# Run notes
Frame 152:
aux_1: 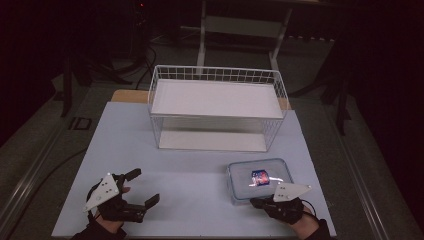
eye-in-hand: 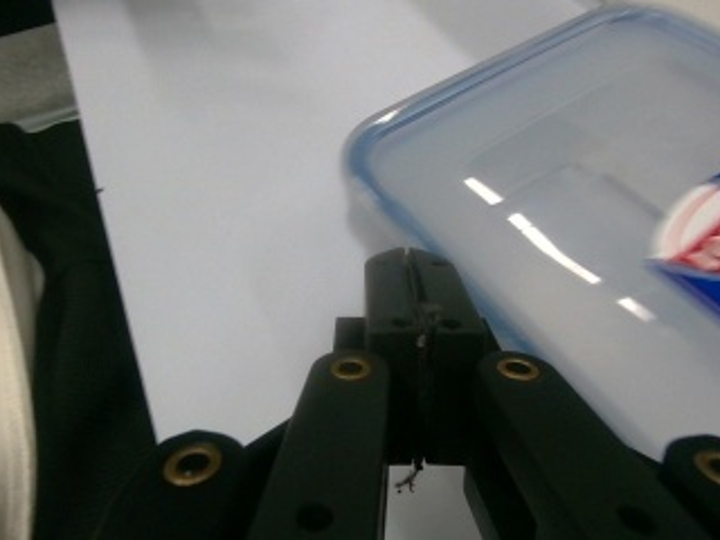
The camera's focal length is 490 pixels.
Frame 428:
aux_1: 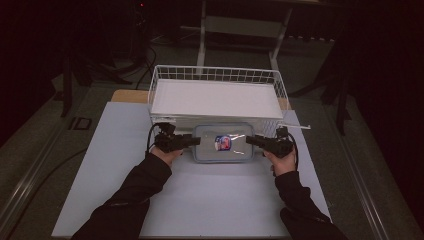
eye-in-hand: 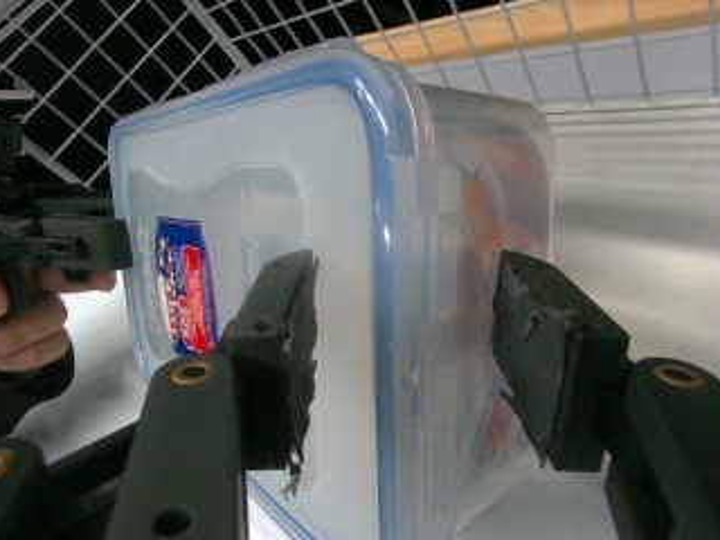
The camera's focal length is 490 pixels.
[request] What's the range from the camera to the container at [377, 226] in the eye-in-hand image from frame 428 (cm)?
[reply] Roughly 8.3cm.
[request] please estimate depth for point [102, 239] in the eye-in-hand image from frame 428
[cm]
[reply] Roughly 21.6cm.
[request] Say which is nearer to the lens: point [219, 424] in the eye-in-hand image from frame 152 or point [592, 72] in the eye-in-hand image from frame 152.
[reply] Point [219, 424] in the eye-in-hand image from frame 152.
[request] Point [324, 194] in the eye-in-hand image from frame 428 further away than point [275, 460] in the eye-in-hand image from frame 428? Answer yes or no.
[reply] Yes.
